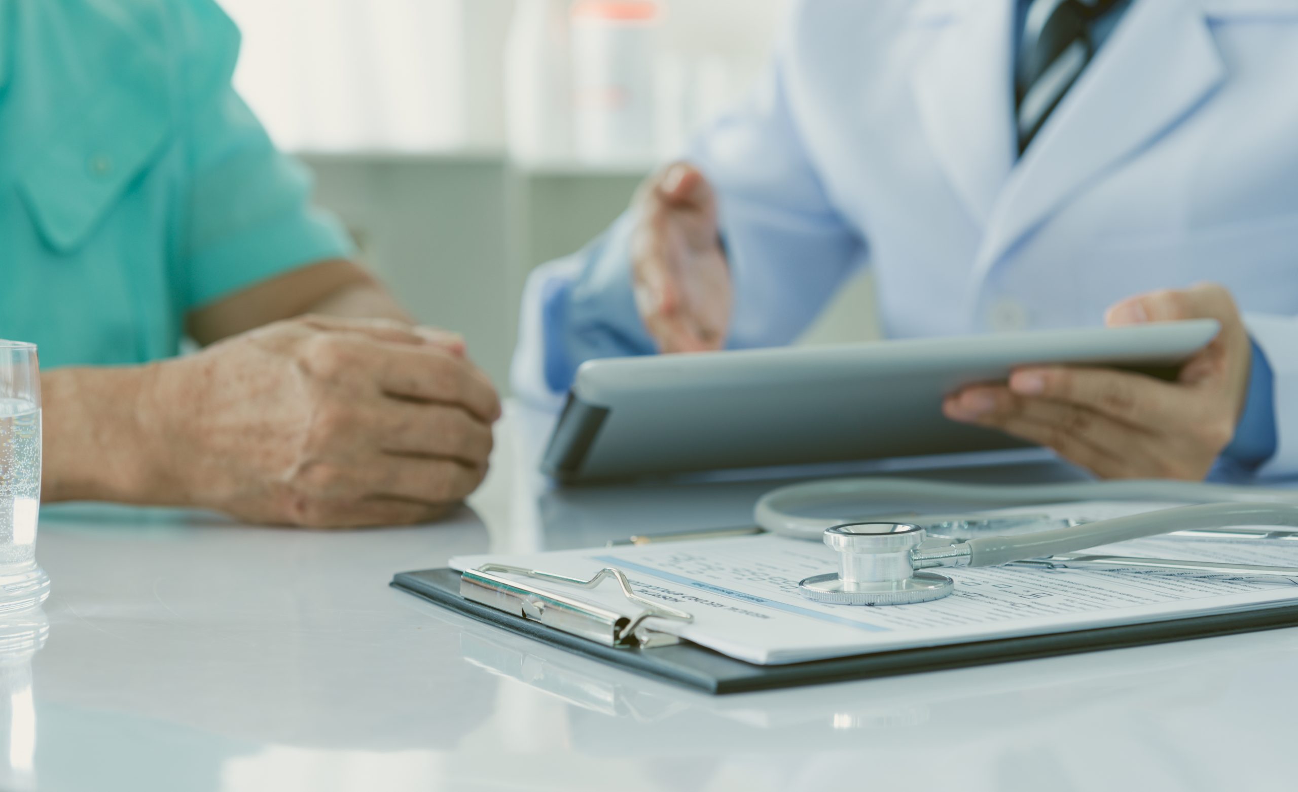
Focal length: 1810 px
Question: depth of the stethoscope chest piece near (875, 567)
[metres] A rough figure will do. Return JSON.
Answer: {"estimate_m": 0.50}

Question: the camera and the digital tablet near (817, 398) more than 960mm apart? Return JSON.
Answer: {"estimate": false}

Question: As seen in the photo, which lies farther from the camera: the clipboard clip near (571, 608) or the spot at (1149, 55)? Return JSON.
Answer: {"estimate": "spot at (1149, 55)"}

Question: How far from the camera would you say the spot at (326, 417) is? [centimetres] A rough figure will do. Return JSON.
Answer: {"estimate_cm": 67}

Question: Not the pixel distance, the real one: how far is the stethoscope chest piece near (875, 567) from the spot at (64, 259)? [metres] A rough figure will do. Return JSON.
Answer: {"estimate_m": 0.53}

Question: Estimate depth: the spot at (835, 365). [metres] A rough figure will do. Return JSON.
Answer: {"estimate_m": 0.64}

